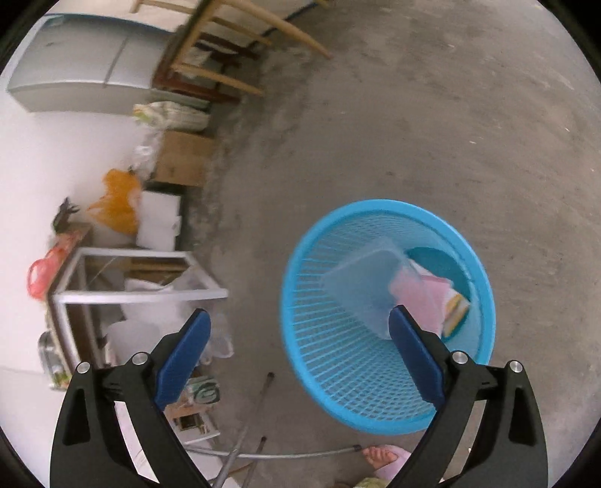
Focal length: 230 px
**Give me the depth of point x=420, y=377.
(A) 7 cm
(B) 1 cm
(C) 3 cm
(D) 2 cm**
A

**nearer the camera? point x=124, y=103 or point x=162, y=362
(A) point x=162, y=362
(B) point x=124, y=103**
A

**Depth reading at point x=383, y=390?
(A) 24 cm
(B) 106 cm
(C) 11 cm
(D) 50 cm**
A

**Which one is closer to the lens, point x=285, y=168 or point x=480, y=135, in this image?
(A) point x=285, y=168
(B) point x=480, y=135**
B

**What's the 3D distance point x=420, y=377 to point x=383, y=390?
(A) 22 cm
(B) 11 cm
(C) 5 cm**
A

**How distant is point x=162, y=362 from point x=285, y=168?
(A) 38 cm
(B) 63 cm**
B

